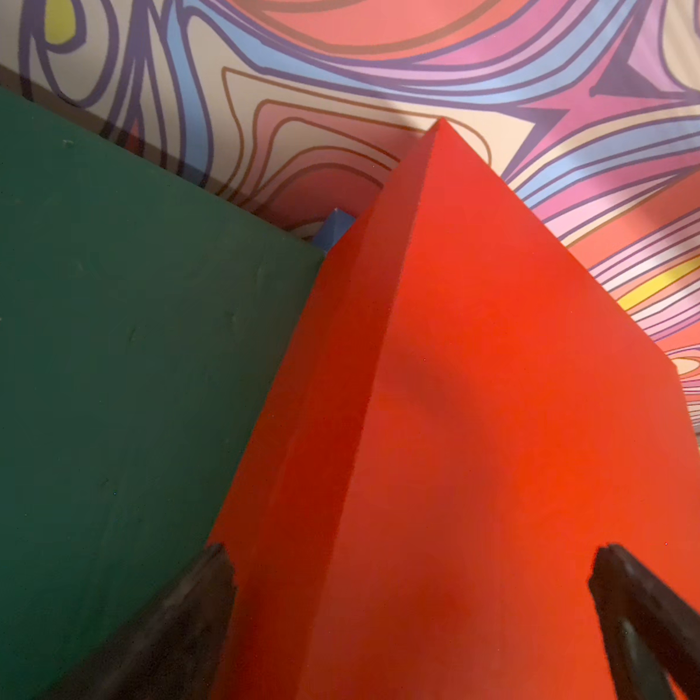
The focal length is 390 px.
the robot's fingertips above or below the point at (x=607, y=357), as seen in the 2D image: below
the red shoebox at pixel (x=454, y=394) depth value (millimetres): 139
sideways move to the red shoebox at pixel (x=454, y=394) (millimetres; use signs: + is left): -16
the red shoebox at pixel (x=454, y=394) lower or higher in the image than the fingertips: higher
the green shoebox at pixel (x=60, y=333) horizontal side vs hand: left
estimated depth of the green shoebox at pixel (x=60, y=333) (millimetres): 162
